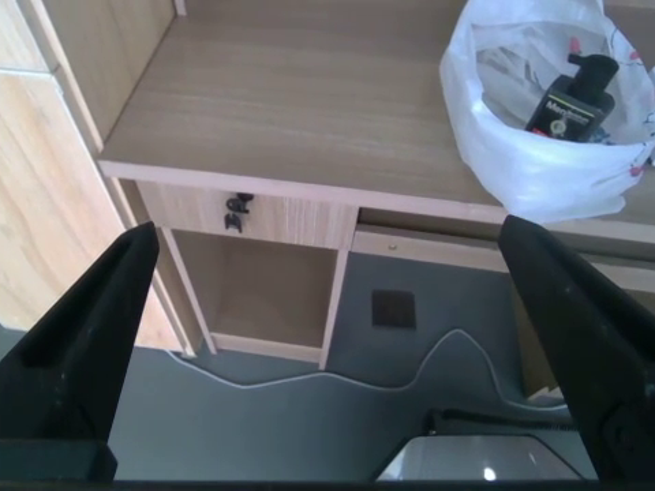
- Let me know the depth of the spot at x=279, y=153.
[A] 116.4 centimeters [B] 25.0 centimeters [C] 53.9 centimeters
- [C] 53.9 centimeters
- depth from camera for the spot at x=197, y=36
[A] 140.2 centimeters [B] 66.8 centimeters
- [B] 66.8 centimeters
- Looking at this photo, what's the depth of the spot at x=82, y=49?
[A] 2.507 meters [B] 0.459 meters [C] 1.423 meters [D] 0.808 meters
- [B] 0.459 meters
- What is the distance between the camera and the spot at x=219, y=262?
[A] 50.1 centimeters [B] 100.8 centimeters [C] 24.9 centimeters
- [B] 100.8 centimeters
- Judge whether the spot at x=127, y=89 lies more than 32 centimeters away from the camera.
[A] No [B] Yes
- [B] Yes
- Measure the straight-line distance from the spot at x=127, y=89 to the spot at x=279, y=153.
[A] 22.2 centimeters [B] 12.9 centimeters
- [A] 22.2 centimeters
